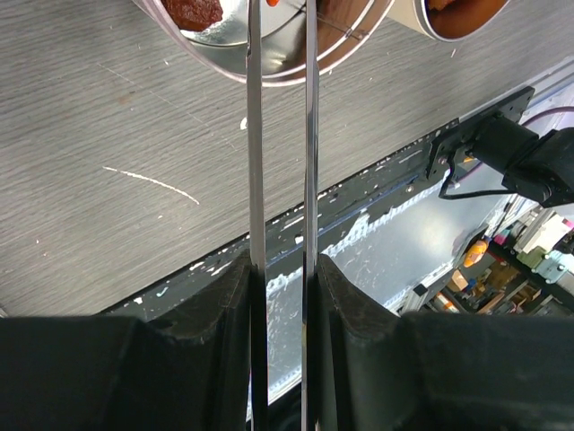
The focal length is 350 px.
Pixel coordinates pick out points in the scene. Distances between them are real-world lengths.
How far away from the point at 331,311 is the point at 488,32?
39.8 centimetres

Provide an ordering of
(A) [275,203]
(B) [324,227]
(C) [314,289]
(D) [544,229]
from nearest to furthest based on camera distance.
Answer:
(C) [314,289] < (A) [275,203] < (B) [324,227] < (D) [544,229]

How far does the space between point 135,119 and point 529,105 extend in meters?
0.574

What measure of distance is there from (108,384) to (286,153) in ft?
0.906

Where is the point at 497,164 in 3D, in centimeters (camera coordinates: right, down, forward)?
(27.2, -6.8, 45.3)

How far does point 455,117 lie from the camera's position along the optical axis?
17.02 inches

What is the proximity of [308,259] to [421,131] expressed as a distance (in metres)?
0.338

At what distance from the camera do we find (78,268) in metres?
0.250

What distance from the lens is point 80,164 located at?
20.4 cm

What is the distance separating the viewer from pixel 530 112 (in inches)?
21.64

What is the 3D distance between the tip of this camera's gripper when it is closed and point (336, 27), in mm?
129

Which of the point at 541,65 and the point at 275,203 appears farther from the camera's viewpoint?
the point at 541,65

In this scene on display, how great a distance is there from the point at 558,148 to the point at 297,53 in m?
0.346

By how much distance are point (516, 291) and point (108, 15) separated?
524.9 cm

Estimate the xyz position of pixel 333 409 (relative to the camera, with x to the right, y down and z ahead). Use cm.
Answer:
(1.0, 4.1, 7.5)

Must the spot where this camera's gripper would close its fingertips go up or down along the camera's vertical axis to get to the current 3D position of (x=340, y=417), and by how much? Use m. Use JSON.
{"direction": "down", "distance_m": 0.025}

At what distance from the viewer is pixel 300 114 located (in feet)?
0.919

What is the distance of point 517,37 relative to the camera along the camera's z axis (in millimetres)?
396

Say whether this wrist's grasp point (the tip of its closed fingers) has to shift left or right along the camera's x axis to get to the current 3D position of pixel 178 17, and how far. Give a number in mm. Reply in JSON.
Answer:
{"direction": "left", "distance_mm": 47}

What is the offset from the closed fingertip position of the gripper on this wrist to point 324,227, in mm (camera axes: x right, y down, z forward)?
(45, -5, 263)

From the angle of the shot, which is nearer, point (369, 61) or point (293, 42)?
point (293, 42)

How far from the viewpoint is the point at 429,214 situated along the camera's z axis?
58.6cm

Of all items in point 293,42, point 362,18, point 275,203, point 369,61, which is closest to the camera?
point 362,18

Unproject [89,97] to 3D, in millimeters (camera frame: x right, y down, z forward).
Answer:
(-105, -63, 185)

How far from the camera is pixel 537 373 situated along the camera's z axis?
0.103ft

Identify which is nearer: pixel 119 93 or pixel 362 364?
pixel 362 364

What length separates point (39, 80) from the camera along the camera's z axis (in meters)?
0.168
